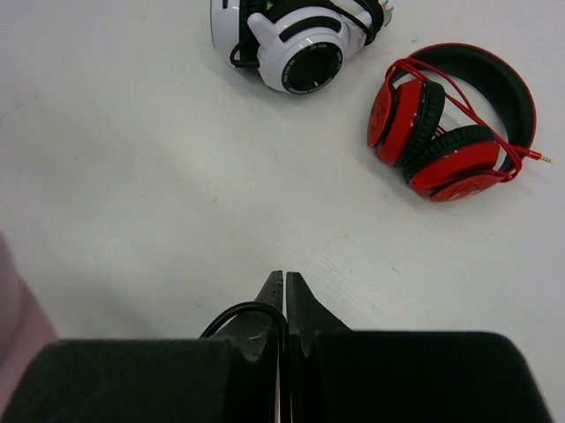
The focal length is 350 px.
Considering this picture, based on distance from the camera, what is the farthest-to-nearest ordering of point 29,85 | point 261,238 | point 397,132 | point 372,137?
point 29,85
point 261,238
point 372,137
point 397,132

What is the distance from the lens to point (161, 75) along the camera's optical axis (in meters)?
0.396

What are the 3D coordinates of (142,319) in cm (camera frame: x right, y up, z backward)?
(-14.3, -10.4, -34.1)

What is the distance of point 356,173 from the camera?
14.91 inches

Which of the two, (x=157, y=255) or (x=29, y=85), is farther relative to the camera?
(x=29, y=85)

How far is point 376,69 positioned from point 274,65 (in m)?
0.142

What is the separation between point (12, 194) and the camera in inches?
14.29

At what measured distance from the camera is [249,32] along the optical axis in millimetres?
323

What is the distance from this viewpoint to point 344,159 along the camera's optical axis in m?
0.381

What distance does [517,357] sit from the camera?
0.041 meters

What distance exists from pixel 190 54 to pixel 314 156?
0.624 ft

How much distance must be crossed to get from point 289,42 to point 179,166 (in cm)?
16.9

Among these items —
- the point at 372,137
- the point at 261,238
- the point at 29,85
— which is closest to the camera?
the point at 372,137

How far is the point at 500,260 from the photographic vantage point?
0.364 meters

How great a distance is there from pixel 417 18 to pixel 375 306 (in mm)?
349

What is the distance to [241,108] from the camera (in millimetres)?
390

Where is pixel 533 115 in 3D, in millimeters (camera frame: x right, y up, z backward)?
(255, 102, -354)

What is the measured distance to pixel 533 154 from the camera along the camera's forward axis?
0.333 meters

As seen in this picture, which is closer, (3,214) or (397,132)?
(397,132)

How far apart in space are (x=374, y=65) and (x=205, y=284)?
313 mm

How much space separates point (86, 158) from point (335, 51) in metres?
0.283

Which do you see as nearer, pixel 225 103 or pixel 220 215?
pixel 220 215

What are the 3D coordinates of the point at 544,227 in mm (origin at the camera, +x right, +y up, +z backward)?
(279, -15, -373)
